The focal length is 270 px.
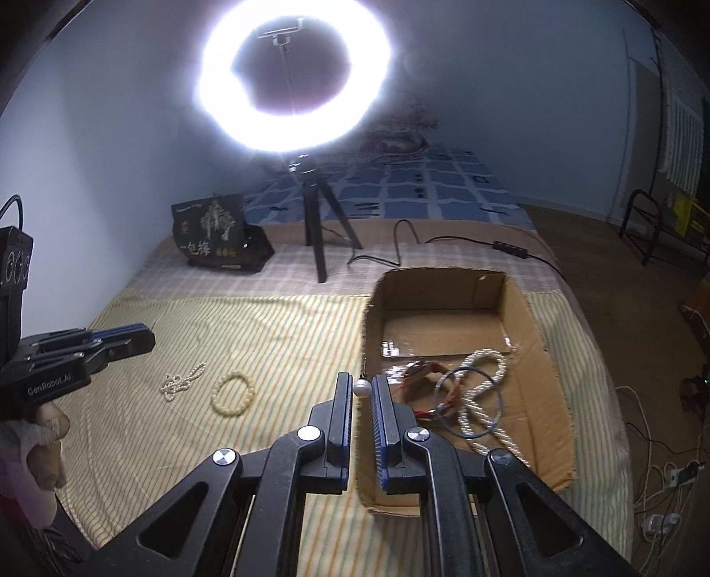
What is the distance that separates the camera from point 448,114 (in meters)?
1.180

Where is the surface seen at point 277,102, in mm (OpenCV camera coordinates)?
(-115, -295, 297)

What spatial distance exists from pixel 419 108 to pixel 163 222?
98.9 centimetres

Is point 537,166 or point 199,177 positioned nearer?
point 199,177

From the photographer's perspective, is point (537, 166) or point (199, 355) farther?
point (537, 166)

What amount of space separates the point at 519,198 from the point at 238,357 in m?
1.783

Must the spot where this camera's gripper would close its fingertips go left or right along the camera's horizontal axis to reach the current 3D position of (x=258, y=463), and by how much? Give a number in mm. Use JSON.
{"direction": "left", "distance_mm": 30}

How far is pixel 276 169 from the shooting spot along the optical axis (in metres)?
1.093

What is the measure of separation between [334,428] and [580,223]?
192.2 cm

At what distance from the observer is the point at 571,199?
1.294 meters

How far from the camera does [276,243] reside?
0.554 meters

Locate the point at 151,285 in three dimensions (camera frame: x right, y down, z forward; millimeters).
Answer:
(-476, -54, 499)

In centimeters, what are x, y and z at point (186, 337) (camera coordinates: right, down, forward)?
(-27.0, 4.5, 36.9)

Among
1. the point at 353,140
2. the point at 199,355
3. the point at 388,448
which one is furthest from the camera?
the point at 353,140

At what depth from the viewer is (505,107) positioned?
1.058 metres

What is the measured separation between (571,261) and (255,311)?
4.287ft

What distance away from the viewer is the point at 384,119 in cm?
88.0

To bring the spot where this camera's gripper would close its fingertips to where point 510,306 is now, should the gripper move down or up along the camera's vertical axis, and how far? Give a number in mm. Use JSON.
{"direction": "up", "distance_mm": 40}

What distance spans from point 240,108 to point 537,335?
48.2cm

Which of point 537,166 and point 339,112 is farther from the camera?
point 537,166

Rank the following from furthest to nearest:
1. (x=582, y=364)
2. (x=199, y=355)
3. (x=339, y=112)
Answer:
(x=199, y=355) → (x=339, y=112) → (x=582, y=364)

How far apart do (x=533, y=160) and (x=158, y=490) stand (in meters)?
1.991

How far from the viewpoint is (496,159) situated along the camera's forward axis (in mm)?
1294

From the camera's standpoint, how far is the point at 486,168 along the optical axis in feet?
3.168

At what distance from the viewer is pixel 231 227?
1.432ft

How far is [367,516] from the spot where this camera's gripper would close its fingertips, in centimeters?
15.4

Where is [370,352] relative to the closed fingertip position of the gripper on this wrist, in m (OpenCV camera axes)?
(0.012, 0.006, 0.138)
